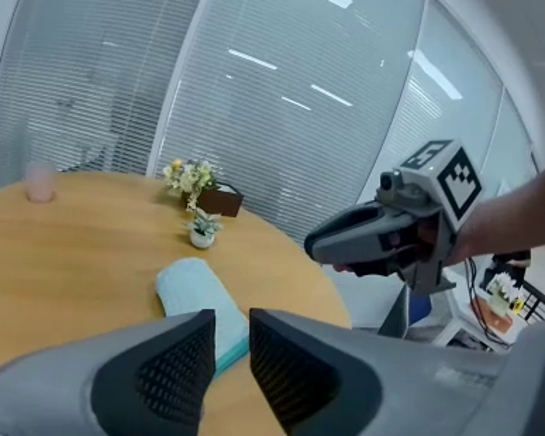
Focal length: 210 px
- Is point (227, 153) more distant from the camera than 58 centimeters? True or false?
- True.
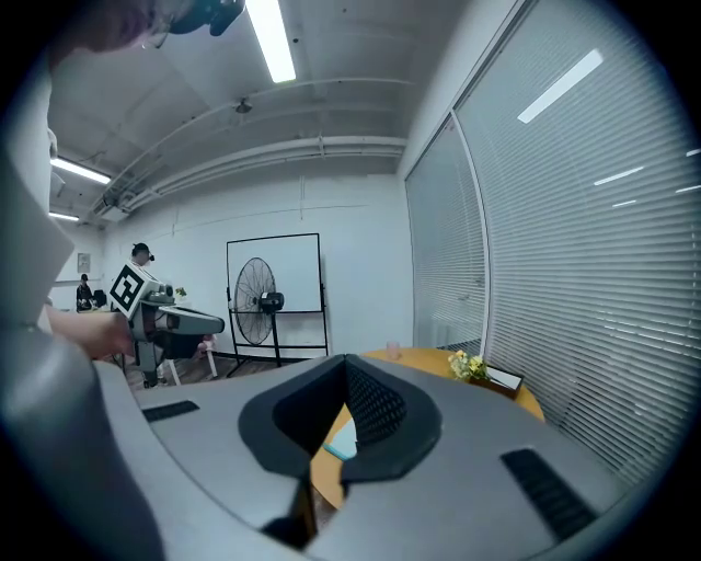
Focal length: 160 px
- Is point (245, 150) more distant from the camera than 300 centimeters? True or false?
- False.
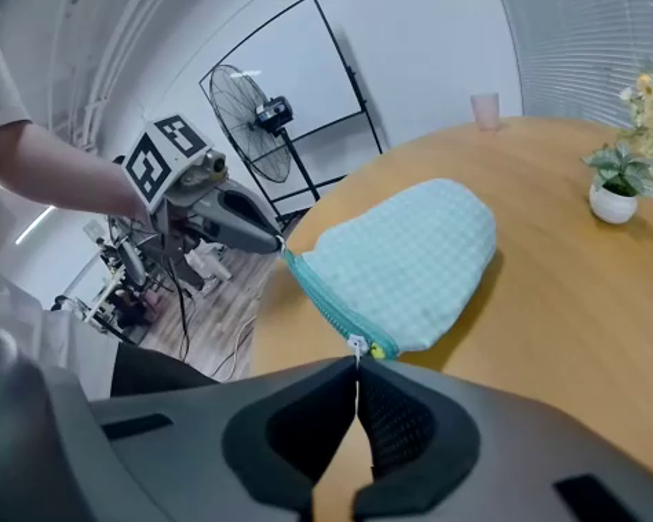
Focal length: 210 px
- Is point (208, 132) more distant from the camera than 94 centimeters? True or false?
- True.
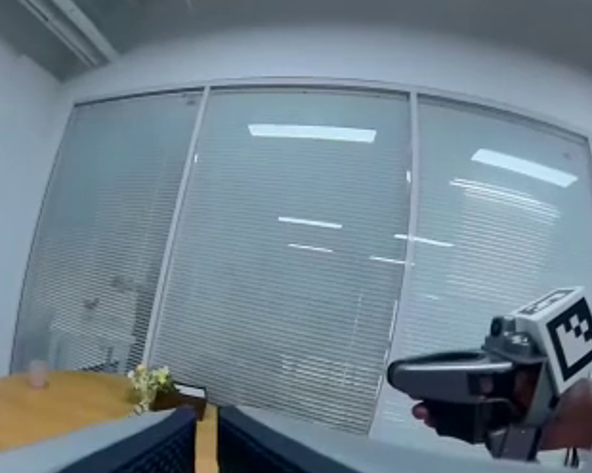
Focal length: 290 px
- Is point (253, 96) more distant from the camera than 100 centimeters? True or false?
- True.
